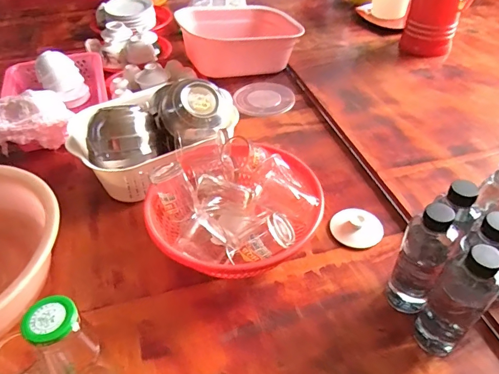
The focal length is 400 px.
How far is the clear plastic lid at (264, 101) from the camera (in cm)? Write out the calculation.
Opposite edges: (234, 104), (294, 94)
Physical span ≈ 14.8 cm
Span in pixels = √((294 - 234)² + (104 - 94)²) = 61 px
Distance from the camera = focal length × physical span / span in pixels = 400 × 14.8 / 61 = 97.0 cm
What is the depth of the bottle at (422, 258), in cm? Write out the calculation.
Opposite edges: (445, 203), (395, 310)
Physical span ≈ 14.7 cm
Span in pixels = √((445 - 395)² + (310 - 203)²) = 118 px
Distance from the camera = focal length × physical span / span in pixels = 400 × 14.7 / 118 = 49.8 cm
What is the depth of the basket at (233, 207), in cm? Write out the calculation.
Opposite edges: (143, 207), (324, 207)
Physical span ≈ 27.3 cm
Span in pixels = 324 - 143 = 181 px
Distance from the camera = focal length × physical span / span in pixels = 400 × 27.3 / 181 = 60.3 cm
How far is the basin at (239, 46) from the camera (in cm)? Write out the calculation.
Opposite edges: (182, 35), (305, 32)
Physical span ≈ 33.0 cm
Span in pixels = √((305 - 182)² + (35 - 32)²) = 123 px
Distance from the camera = focal length × physical span / span in pixels = 400 × 33.0 / 123 = 107.3 cm
